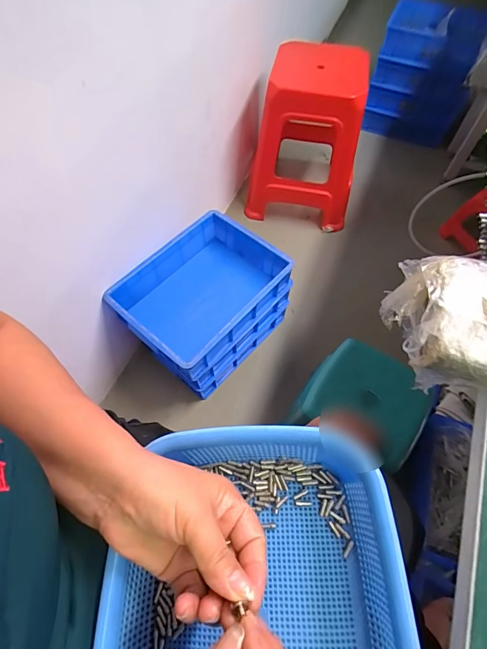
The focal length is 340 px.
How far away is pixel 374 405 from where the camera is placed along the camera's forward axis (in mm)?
739

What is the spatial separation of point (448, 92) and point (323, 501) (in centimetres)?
185.1

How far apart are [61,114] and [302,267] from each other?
96.4 cm

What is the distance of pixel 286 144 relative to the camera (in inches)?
59.93

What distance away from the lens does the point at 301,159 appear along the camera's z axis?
1627 mm

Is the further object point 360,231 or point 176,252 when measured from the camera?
point 360,231

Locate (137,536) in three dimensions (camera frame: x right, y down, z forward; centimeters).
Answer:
(-7.2, 14.4, 23.3)

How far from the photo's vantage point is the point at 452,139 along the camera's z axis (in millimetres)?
1582

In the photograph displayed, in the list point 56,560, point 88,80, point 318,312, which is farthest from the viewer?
point 318,312

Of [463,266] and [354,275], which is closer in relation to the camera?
[463,266]

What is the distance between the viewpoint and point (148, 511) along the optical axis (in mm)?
222

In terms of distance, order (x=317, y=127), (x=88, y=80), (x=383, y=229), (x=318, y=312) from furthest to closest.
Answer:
1. (x=317, y=127)
2. (x=383, y=229)
3. (x=318, y=312)
4. (x=88, y=80)

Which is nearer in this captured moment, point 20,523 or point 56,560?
point 20,523

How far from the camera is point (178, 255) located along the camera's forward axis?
96.0 centimetres

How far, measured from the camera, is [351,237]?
1.345 metres

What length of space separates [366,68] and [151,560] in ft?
5.060

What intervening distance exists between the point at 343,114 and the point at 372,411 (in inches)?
36.48

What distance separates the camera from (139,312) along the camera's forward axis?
0.951m

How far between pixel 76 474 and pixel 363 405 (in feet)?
2.081

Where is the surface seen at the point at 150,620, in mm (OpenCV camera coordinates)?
(-77, 244, 282)

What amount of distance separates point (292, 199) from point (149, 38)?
0.910m

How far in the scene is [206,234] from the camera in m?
1.020

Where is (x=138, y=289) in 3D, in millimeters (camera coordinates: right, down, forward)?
(-281, -95, 921)
